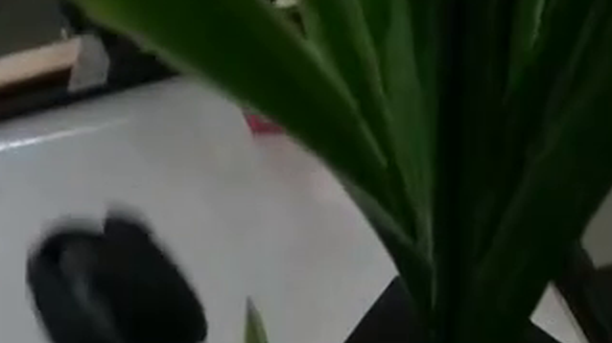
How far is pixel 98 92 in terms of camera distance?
2.792 feet

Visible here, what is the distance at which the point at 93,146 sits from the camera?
30.40 inches

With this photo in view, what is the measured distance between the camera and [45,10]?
3.462 meters

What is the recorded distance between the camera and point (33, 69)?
3.073ft

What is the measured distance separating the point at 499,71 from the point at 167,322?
115mm

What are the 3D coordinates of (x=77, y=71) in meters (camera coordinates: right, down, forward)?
(-0.299, -0.131, 0.874)

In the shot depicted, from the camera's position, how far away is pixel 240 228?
61.0cm

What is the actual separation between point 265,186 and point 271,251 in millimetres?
91

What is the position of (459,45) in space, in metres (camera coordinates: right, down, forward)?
(0.017, -0.014, 0.066)

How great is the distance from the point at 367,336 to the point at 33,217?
0.685m

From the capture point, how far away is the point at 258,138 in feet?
2.338

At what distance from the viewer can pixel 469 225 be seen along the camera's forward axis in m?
0.069

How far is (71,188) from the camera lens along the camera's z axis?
71.9 centimetres

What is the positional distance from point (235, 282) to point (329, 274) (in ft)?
0.280

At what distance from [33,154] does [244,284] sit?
376 millimetres

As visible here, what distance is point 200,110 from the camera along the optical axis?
0.782m

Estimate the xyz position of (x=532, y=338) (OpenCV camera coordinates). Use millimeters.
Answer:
(29, 21, 75)
